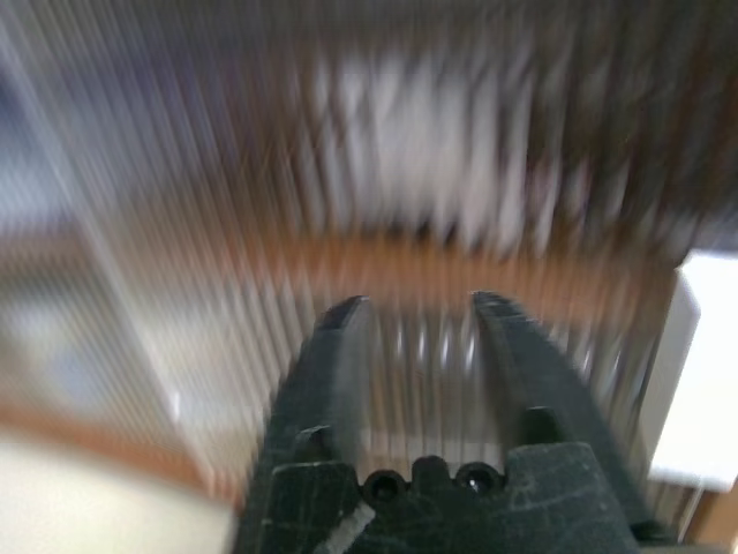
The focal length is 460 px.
> Guess how far the surface at column 434, row 483 is from the lens. Give it in inches.
About 2.5 in.
> is the surface at column 573, row 395 further away than 5 in from cam
Write 1 for yes and 0 for no.
0
> From this vantage point, how far off is the surface at column 516, row 455? Give it in inches.
About 2.5 in.
> Please estimate how far the surface at column 617, row 474 lies from the surface at column 627, row 471. Give it in inches.
About 0.1 in.
> Tell me the distance between the camera and the surface at column 419, row 493. Give it in inches.
About 2.4 in.
